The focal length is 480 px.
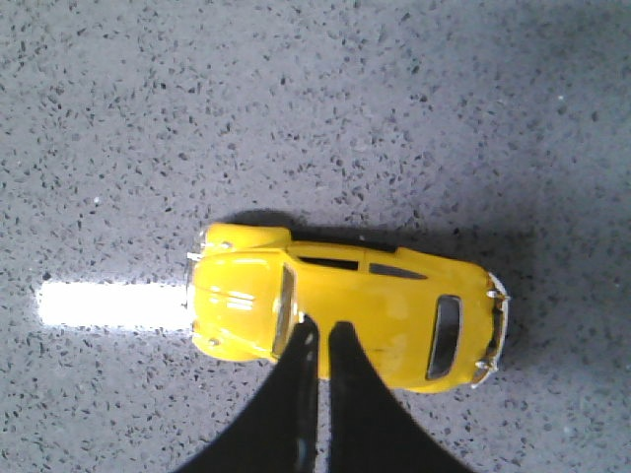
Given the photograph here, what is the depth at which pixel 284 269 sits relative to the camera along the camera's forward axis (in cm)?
15.3

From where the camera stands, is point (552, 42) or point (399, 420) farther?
point (552, 42)

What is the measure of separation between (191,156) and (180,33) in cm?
4.6

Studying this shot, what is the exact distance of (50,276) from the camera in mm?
192

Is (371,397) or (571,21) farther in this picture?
(571,21)

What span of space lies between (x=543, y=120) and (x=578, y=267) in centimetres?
5.4

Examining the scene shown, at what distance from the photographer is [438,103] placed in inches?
6.93

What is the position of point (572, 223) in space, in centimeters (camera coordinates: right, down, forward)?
(9.0, -0.1, 17.3)

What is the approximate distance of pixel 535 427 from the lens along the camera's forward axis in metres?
0.178

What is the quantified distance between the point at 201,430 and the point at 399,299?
10.1 centimetres

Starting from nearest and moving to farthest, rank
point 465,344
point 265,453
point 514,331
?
1. point 265,453
2. point 465,344
3. point 514,331

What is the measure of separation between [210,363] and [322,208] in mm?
74

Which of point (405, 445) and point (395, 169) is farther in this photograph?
point (395, 169)

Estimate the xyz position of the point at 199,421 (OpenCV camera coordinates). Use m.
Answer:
(-0.047, 0.076, 0.189)

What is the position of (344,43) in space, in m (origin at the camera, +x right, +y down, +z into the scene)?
(0.009, -0.067, 0.178)

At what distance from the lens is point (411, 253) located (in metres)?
0.163

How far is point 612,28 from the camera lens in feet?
0.556

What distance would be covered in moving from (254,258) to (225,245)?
0.012 metres

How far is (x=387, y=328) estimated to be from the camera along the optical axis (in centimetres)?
14.5

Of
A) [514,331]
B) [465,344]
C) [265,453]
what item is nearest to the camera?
[265,453]

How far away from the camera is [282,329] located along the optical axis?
0.153m

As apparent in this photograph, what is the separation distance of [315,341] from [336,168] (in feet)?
0.300

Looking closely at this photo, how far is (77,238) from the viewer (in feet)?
0.625
